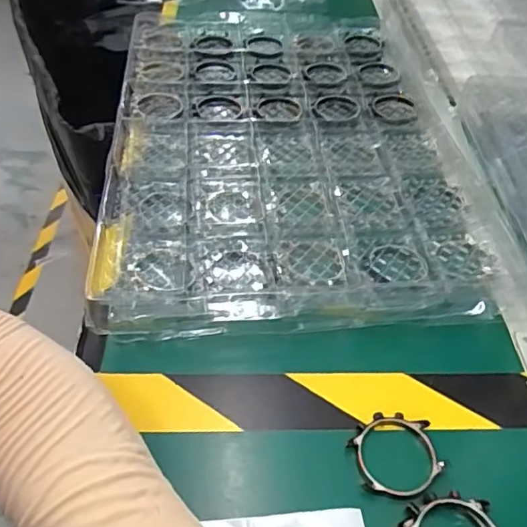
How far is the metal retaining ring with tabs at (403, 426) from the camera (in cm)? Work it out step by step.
Endpoints: (356, 462), (445, 462)
Real span ≈ 5.1 cm
Apparent span = 445 - 356 = 89 px
Focal length ≈ 530 px
Depth = focal length * real span / apparent span = 530 * 5.1 / 89 = 30.4 cm
